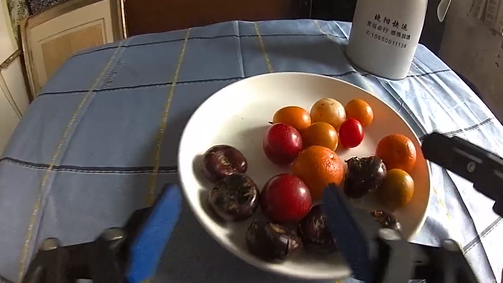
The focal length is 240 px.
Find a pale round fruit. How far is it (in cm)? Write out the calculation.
Position in the image: (327, 112)
Endpoints: (311, 107), (346, 118)
Apparent span = √((346 − 311)² + (118 − 107)²) = 37 px
True span ≈ 4.2 cm
Depth = focal length × true span ÷ apparent span = 240 × 4.2 ÷ 37 = 27.2 cm
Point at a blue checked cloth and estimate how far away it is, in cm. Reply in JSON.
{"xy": [106, 119], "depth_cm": 29.3}
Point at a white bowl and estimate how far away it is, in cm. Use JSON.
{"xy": [215, 119], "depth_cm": 26.1}
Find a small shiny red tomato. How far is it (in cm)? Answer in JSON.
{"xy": [350, 132], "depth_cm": 24.3}
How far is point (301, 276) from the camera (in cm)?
13.0
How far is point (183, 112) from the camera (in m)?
0.305
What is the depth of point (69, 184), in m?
0.212
